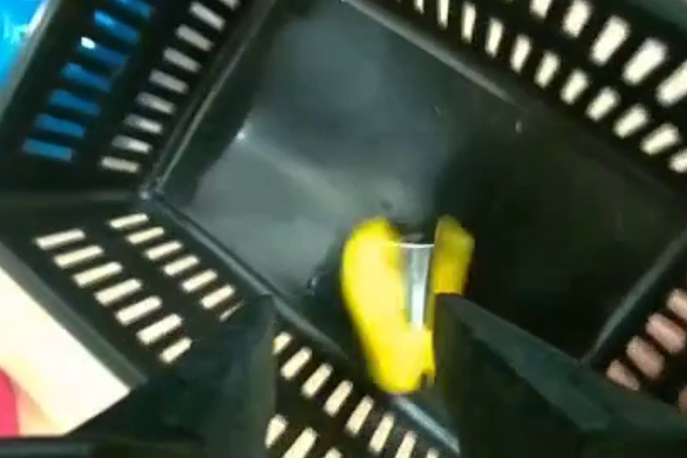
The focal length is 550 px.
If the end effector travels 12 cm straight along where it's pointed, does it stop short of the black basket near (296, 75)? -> nope
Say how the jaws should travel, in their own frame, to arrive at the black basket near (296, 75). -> left 0.013 m, up 0.039 m, forward 0.065 m
